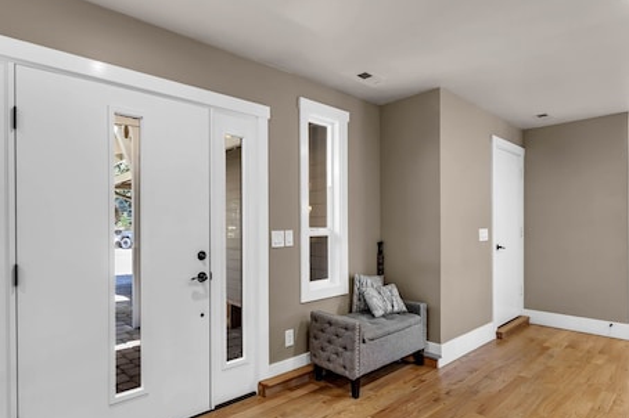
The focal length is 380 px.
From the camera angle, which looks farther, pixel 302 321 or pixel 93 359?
pixel 302 321

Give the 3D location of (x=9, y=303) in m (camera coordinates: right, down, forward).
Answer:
(-1.54, 0.48, 1.75)

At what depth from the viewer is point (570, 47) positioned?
9.95ft

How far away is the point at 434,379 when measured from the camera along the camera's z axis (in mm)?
3318

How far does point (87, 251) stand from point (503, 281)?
182 inches

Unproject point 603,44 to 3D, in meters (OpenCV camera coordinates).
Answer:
(2.01, -1.14, 3.00)

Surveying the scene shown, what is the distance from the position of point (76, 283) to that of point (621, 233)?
5514 mm

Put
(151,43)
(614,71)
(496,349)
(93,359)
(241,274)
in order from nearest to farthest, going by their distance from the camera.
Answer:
1. (93,359)
2. (151,43)
3. (241,274)
4. (614,71)
5. (496,349)

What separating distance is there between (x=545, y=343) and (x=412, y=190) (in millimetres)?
2362

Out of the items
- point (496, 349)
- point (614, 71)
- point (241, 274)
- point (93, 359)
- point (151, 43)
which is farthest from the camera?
point (496, 349)

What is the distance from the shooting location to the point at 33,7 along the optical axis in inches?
76.5

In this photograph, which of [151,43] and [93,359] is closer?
[93,359]

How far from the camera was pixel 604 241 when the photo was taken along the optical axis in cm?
483

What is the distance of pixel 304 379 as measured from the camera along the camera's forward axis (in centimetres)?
315

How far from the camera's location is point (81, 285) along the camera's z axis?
200 cm

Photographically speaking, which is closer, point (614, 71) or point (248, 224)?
point (248, 224)

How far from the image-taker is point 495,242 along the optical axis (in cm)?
468

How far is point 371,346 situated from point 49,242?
236cm

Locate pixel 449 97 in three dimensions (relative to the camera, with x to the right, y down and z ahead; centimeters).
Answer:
(127, -106, 390)

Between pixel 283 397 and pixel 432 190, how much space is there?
90.3 inches

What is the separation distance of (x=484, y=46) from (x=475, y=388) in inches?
104

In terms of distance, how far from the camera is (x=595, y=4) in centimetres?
246

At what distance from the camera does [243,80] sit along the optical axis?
2928mm
